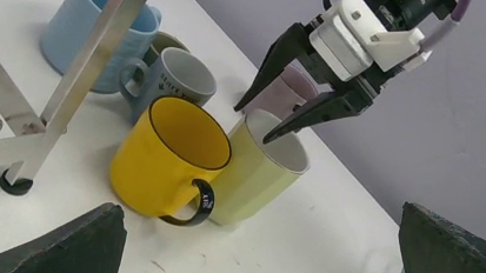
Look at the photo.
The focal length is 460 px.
- Is the pale green mug at (260, 170) sitting left or right of the light blue mug at (70, 27) in the photo? Answer in JSON.
- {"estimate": "right"}
- In the photo, does the yellow mug at (159, 146) sit to the right or to the left of the fingertips? Answer in JSON.
- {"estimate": "left"}
- For moving the pale green mug at (260, 170) to the light blue mug at (70, 27), state the direction in the image: up or down. Answer in JSON.
- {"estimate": "up"}
- Would a 9.2cm advance along the gripper axis move the fingertips beyond the level of the pale green mug at (260, 170)? Answer in JSON.
- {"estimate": false}
